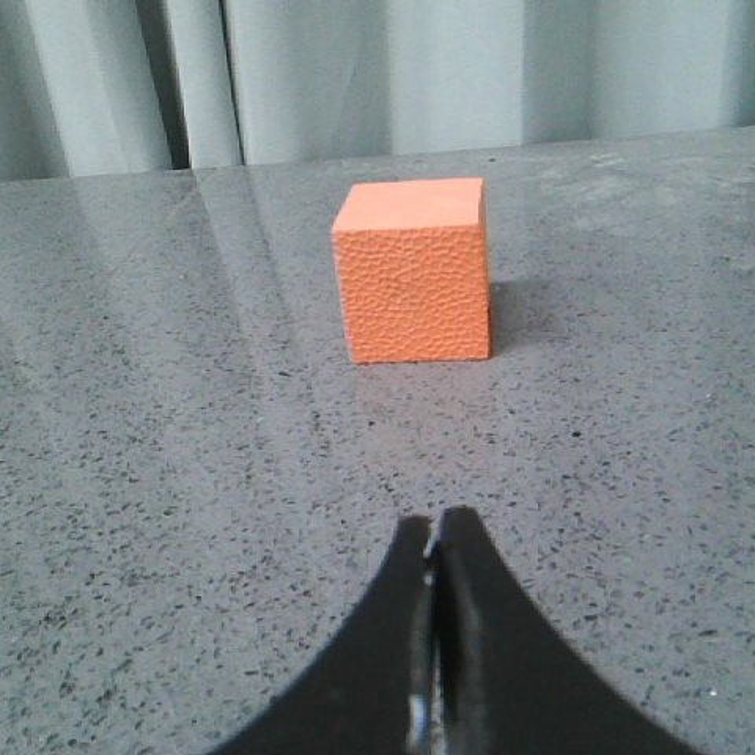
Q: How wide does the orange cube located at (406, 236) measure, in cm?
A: Approximately 5.9 centimetres.
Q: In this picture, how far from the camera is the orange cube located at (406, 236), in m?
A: About 0.298 metres.
